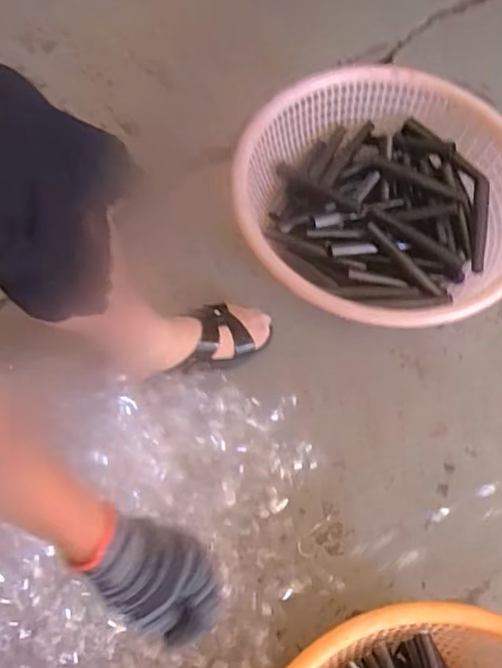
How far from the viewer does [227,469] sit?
2.334 feet

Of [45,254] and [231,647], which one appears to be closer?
[45,254]

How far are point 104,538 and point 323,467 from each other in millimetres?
392

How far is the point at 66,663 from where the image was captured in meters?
0.582

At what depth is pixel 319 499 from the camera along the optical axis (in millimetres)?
732

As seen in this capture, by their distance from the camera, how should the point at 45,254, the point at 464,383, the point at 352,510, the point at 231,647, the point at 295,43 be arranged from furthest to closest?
the point at 295,43, the point at 464,383, the point at 352,510, the point at 231,647, the point at 45,254

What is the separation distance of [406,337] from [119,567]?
1.787 feet

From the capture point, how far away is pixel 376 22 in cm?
107.5

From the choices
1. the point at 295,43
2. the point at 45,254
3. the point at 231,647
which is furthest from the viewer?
the point at 295,43

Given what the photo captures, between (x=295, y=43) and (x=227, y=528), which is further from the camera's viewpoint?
(x=295, y=43)

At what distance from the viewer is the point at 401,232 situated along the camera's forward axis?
0.858 m

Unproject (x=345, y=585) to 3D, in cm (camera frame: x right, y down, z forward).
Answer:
(11.3, 30.4, 69.7)

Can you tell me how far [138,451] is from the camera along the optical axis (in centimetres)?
67.3

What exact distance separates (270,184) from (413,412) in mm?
385

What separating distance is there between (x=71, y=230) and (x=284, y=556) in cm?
45.8

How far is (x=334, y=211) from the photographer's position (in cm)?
85.3

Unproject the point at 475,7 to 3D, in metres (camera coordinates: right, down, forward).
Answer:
(0.413, -0.597, 1.120)

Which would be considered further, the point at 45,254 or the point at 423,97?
the point at 423,97

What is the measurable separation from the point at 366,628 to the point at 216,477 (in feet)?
0.787

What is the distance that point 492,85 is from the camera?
1051 millimetres

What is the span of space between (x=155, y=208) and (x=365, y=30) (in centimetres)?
51.3

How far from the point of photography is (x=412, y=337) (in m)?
0.830

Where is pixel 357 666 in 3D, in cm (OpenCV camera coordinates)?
(11.3, 35.4, 60.8)
